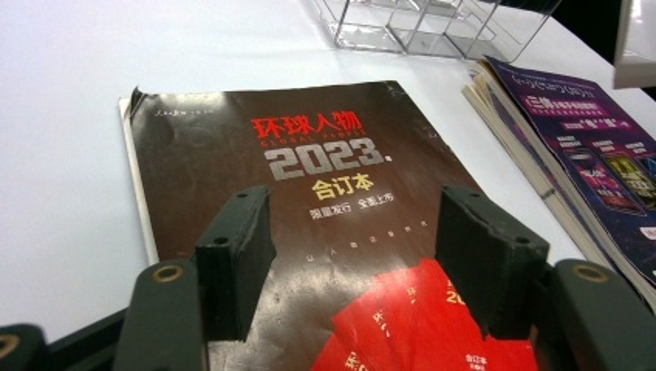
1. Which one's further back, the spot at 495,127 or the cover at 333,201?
the spot at 495,127
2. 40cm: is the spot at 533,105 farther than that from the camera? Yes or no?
no
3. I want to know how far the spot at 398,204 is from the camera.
roughly 20.7cm
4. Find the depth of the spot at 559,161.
roughly 26.4cm
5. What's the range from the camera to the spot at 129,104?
roughly 19.0cm
